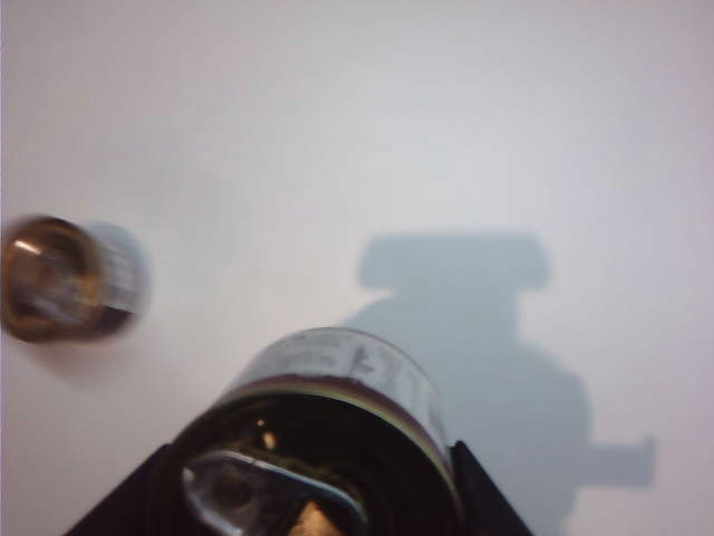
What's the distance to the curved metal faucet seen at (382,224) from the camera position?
No curved metal faucet in view, so I can't say.

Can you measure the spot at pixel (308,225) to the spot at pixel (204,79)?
9.6 centimetres.

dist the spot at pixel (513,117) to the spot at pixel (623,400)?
13.8 centimetres.

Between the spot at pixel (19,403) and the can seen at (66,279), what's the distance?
8.3 centimetres.

